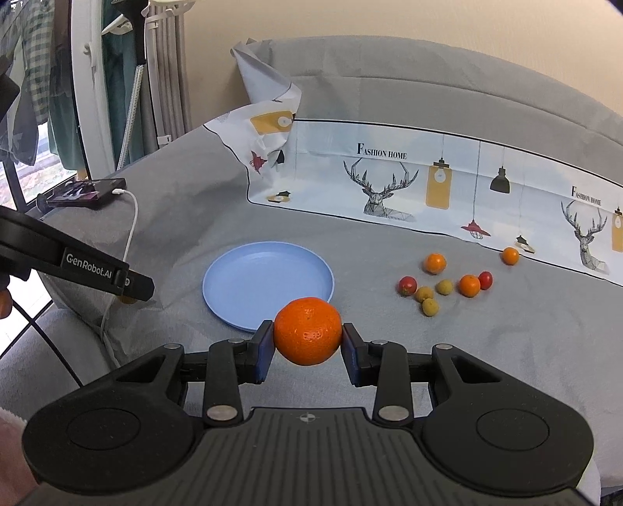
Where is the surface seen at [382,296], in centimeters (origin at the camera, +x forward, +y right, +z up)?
(43.8, 11.2, -5.5)

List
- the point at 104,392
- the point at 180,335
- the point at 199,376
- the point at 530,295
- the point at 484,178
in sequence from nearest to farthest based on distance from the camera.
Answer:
the point at 104,392, the point at 199,376, the point at 180,335, the point at 530,295, the point at 484,178

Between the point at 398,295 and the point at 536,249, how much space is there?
0.421 m

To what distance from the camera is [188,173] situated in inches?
19.14

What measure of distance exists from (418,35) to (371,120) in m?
0.333

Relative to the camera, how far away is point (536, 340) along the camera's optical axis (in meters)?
0.342

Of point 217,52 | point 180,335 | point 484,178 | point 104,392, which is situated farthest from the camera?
point 217,52

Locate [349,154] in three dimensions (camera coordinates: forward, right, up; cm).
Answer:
(70.3, 10.3, 27.1)

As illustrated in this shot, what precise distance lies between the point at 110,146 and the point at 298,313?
1147 mm

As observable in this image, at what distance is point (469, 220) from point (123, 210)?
2.323 feet

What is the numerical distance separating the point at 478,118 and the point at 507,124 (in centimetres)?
7.9

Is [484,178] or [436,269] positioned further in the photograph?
[484,178]

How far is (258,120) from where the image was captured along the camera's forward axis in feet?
2.161

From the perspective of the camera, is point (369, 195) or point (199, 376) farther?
point (369, 195)

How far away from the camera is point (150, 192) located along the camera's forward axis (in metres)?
0.408

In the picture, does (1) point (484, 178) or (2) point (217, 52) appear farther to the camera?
(2) point (217, 52)

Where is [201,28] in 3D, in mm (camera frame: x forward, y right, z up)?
(774, -404, 873)

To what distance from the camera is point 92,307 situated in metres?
0.297

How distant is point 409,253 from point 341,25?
705 mm

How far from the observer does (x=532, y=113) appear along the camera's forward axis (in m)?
0.495

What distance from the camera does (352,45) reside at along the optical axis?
587 mm

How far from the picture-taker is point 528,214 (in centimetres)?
58.2

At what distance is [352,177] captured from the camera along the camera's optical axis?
2.373ft
